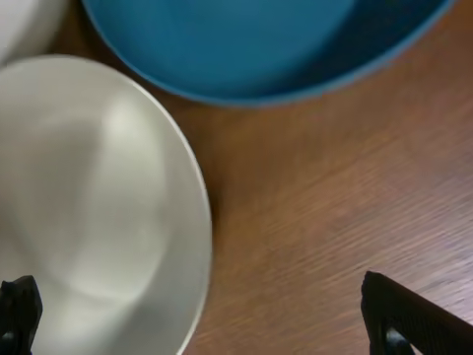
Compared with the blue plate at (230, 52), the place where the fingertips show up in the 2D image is lower.
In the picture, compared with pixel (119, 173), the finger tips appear lower.
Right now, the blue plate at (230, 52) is 15.7cm from the gripper tips.
